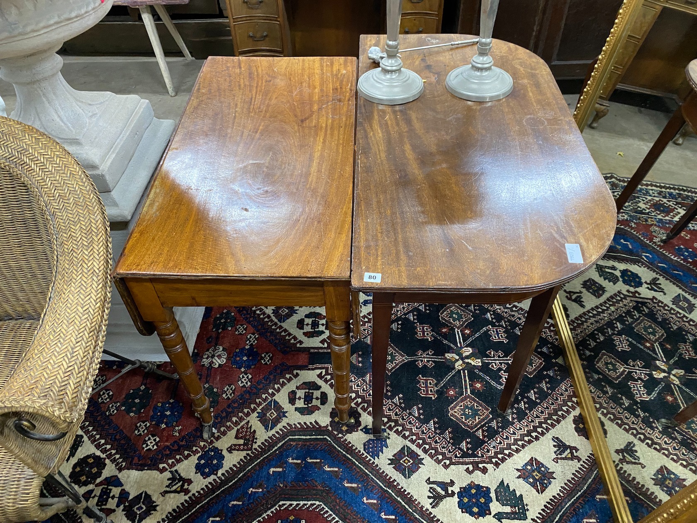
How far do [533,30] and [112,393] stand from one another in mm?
2546

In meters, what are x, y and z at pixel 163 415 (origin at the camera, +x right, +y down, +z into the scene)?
(-0.57, 0.47, 1.41)

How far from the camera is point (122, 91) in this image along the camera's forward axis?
284cm

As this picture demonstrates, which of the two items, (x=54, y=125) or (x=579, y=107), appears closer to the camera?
(x=54, y=125)

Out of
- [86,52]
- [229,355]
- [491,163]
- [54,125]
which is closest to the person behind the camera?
[491,163]

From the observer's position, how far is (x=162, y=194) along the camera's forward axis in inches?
39.7

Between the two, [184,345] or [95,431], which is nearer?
[184,345]

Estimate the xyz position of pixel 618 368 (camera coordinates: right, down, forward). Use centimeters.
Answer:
(85, 34, 145)

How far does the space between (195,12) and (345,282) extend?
2888mm

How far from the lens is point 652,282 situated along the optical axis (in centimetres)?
170

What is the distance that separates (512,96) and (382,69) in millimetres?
347

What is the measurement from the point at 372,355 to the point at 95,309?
0.59 meters

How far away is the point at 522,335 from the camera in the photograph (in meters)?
1.12

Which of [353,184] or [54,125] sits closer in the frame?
[353,184]

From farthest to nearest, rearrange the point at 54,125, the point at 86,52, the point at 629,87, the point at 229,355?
1. the point at 86,52
2. the point at 629,87
3. the point at 229,355
4. the point at 54,125

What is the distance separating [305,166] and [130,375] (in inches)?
38.3

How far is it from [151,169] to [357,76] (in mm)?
670

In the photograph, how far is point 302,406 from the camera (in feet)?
4.67

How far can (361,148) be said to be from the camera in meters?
1.07

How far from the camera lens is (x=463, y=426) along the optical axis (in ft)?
4.47

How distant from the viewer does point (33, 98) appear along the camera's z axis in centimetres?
122

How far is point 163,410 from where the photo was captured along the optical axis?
1424 millimetres

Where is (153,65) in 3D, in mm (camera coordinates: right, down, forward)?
(-1306, -1309, 3078)
